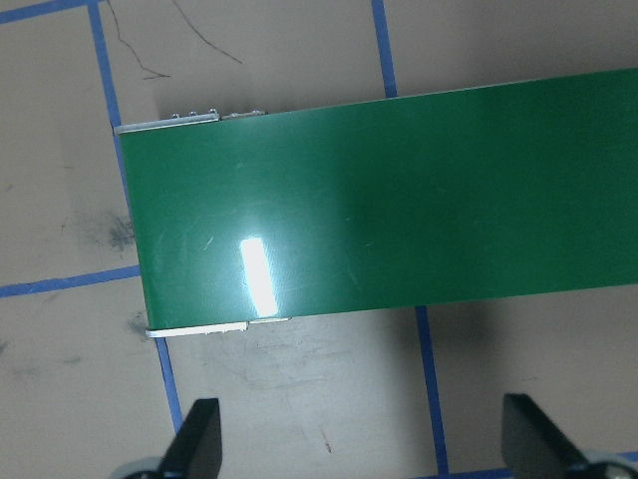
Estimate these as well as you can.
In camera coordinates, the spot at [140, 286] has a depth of 430 millimeters.
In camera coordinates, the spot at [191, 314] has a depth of 360 millimeters.
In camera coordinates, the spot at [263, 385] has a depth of 433 millimeters.
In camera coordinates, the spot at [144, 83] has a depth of 409 millimeters.
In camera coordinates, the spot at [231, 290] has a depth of 356 millimeters.
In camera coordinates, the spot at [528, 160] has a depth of 335 millimeters.
